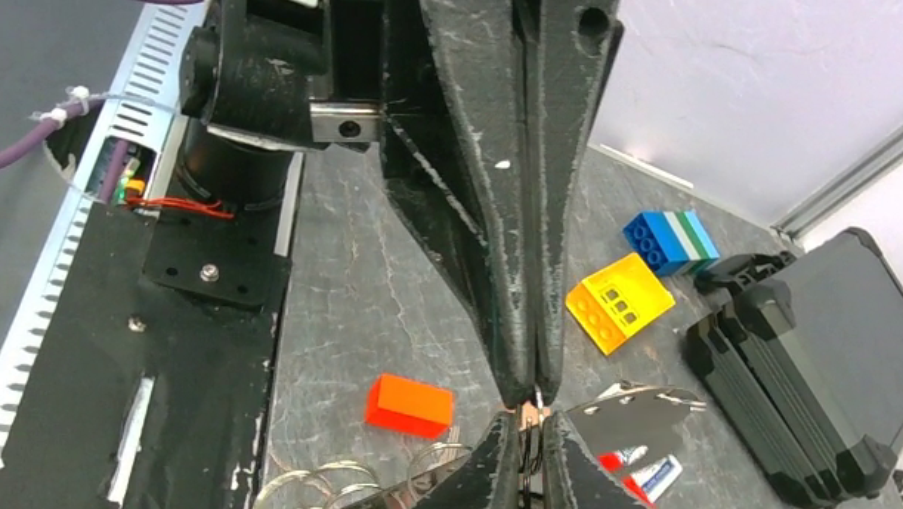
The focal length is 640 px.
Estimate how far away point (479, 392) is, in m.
0.476
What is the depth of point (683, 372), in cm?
62.5
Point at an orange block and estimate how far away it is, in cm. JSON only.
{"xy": [408, 404], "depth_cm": 41.0}
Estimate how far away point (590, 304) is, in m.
0.562
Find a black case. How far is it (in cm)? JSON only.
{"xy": [825, 330], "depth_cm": 59.8}
